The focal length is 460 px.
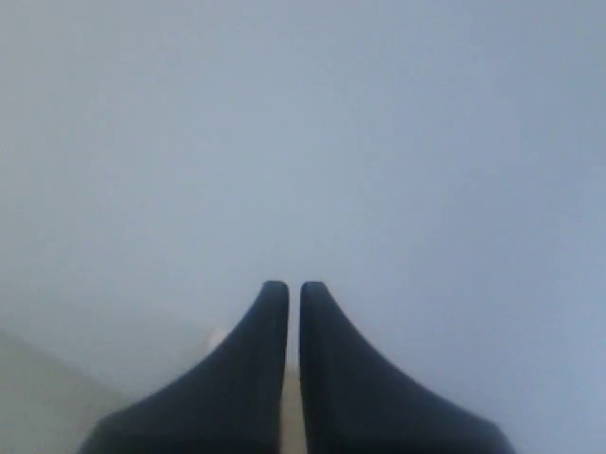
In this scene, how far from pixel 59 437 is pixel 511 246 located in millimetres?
617

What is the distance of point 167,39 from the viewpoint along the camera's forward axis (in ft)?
2.018

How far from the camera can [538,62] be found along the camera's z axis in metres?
0.590

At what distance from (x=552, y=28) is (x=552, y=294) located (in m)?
0.368

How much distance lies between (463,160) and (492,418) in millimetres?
391

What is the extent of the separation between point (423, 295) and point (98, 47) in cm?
55.7

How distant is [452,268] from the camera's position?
0.676m

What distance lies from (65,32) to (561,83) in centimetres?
63.1

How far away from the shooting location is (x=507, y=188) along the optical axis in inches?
25.85

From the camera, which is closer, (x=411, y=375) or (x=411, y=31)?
(x=411, y=31)

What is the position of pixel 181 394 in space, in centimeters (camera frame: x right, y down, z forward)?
(-1.7, 2.7, 6.6)

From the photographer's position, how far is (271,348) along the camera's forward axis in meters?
0.083

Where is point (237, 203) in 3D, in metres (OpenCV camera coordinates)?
(-0.088, -0.003, 0.641)

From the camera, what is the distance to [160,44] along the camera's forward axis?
2.017ft

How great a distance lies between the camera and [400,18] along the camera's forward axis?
0.608 meters

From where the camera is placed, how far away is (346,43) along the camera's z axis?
0.629 meters

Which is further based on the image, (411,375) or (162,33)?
(411,375)

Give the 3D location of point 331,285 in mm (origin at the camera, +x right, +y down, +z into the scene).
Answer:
(44, 113, 663)

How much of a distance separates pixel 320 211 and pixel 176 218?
0.198 meters

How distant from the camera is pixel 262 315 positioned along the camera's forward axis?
0.097 m
